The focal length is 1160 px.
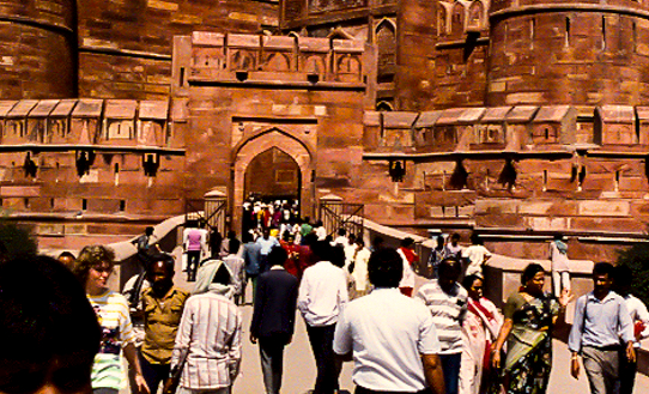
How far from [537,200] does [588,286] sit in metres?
3.39

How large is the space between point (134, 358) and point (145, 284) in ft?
4.96

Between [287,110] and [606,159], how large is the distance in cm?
609

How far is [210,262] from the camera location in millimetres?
7133

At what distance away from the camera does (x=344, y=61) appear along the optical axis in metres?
22.0

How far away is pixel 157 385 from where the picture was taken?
6.99 m

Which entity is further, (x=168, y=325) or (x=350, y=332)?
(x=168, y=325)

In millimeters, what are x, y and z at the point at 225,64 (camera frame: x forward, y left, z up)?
(21828, 1809, 2470)

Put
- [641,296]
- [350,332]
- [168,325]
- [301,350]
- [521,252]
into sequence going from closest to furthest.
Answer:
[350,332]
[168,325]
[301,350]
[641,296]
[521,252]

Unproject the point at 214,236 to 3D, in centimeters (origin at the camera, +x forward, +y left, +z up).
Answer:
(1937, 177, -64)

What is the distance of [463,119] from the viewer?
20.6 m

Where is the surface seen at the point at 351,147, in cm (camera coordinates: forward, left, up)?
(2177, -51, 92)

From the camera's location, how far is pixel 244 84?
2173 cm

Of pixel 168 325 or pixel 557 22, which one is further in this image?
pixel 557 22

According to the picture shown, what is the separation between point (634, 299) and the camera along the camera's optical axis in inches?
279

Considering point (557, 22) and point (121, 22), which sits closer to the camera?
point (557, 22)

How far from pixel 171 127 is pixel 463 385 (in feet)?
48.1

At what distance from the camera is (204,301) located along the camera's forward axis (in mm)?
5794

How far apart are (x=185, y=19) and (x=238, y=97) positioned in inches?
322

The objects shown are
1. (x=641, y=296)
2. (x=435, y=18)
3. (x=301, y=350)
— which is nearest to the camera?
(x=301, y=350)

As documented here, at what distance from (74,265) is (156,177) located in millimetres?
15005

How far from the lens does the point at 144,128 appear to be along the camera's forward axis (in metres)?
21.4

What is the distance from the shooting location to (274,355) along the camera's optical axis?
8.44m
